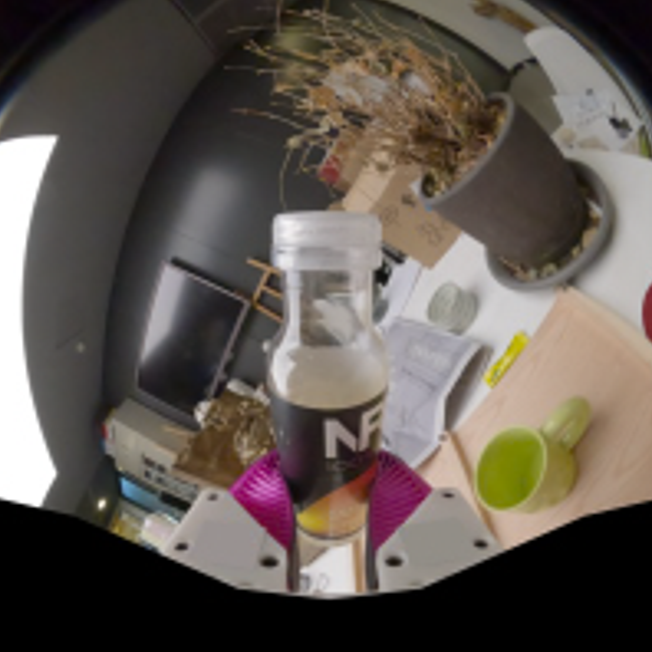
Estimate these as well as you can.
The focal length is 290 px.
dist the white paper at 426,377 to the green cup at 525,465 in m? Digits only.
0.287
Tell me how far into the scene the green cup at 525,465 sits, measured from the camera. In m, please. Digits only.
0.219
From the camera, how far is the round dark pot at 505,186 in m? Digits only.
0.238
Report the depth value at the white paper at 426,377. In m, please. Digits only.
0.500
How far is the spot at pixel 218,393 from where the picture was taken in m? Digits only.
2.798
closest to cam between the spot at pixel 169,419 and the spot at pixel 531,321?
spot at pixel 531,321
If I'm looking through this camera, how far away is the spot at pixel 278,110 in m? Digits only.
1.895
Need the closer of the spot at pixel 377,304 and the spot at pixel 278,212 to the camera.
spot at pixel 377,304
